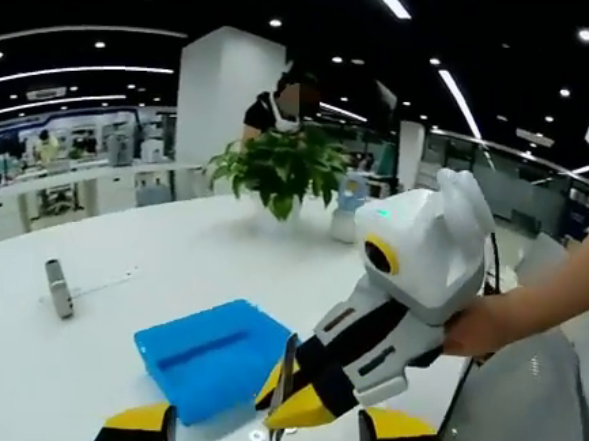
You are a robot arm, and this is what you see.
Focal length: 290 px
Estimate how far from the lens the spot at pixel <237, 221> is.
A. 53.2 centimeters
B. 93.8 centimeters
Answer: B
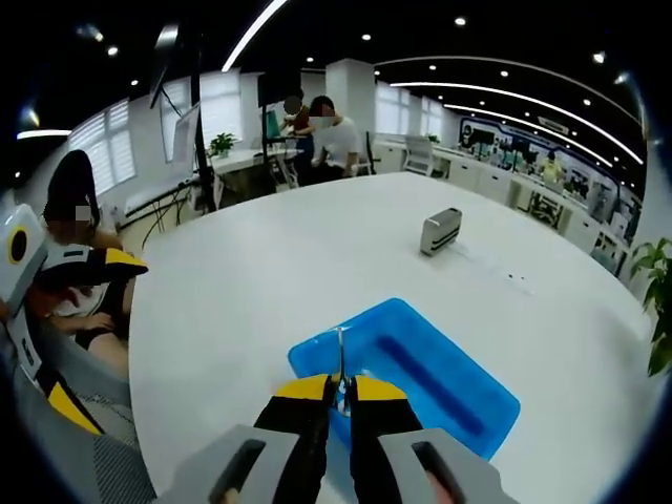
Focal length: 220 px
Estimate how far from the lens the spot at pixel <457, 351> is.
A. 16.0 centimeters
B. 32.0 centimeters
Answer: A
